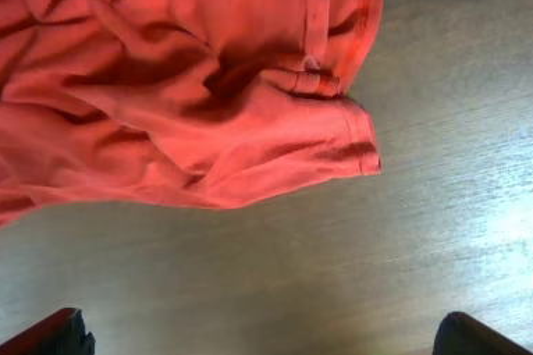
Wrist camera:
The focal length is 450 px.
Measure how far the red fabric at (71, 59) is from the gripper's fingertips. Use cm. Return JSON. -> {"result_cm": 26.8}
